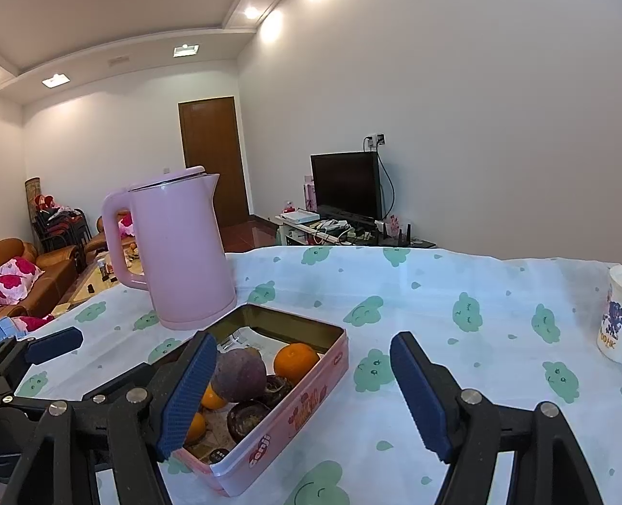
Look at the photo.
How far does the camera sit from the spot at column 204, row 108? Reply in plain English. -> The depth is 12.7 ft.
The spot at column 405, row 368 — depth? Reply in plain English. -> About 0.3 ft.
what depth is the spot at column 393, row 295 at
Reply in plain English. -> About 1.4 ft from the camera.
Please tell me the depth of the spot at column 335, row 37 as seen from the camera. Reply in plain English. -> The spot at column 335, row 37 sits about 6.1 ft away.
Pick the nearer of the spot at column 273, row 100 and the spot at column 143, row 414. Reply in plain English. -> I'd say the spot at column 143, row 414.
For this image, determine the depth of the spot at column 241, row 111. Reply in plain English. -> 13.2 ft.
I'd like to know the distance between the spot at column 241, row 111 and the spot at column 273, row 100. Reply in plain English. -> The distance is about 4.1 ft.
